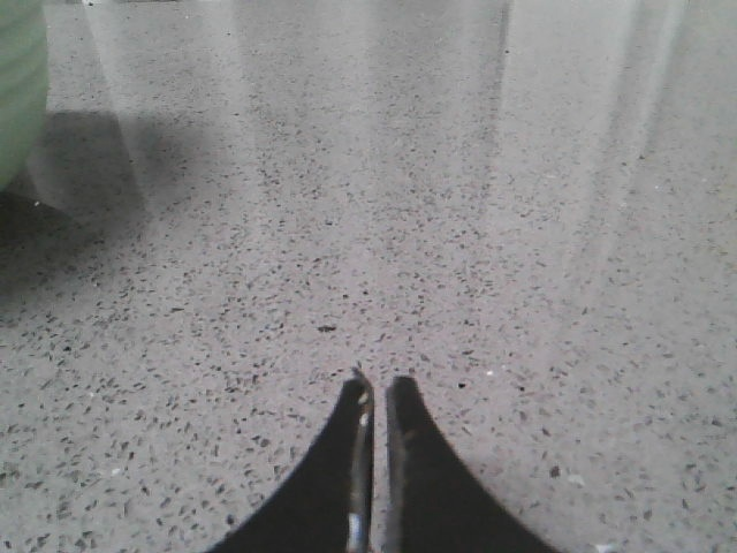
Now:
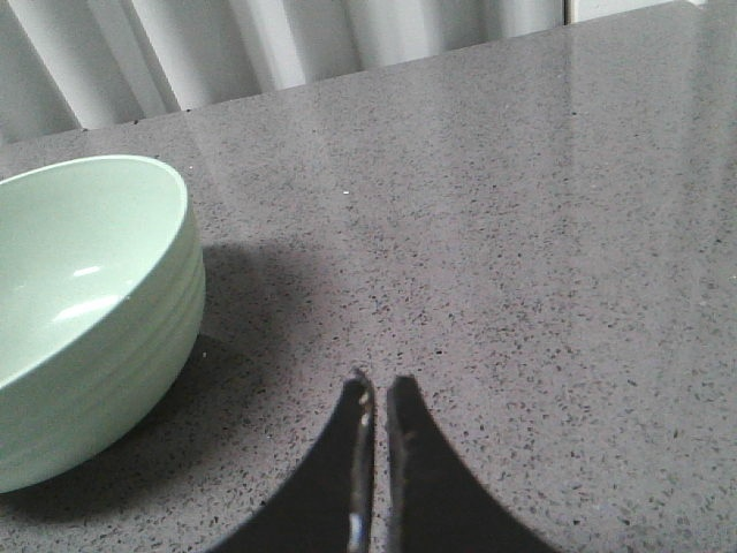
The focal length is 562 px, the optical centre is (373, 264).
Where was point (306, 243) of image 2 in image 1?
[195, 119]
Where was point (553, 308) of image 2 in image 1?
[463, 196]
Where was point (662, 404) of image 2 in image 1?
[572, 284]
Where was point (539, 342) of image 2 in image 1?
[444, 224]
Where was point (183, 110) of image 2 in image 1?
[85, 3]
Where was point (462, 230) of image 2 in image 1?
[375, 127]
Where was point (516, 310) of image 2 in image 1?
[423, 195]
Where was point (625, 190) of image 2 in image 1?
[552, 112]
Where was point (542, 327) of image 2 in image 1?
[449, 211]
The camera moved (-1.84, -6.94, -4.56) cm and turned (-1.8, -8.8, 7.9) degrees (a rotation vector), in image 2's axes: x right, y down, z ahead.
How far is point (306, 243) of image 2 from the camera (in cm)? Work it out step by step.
In image 1: (195, 119)
Lens distortion: small
Without the rotation = (195, 119) rotated by (1.8, 8.8, -7.9) degrees = (266, 125)
Shift in y = 125 − 243 = -118 px
Pixels from centre = 125 − 264 = -139 px
Depth = (focal length × move down − pixels from centre × move ahead) / shift = (562 × (-6.94) − (-139) × (-4.56)) / (-118) = (-3900.28 − 633.84) / (-118) = -4534.12 / (-118) = 38.4 cm
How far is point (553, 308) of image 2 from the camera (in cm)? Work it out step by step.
In image 1: (463, 196)
Lens distortion: small
Without the rotation = (463, 196) rotated by (1.8, 8.8, -7.9) degrees = (543, 157)
Shift in y = 157 − 308 = -151 px
Pixels from centre = 157 − 264 = -107 px
Depth = (focal length × move down − pixels from centre × move ahead) / shift = (562 × (-6.94) − (-107) × (-4.56)) / (-151) = (-3900.28 − 487.92) / (-151) = -4388.2 / (-151) = 29.1 cm
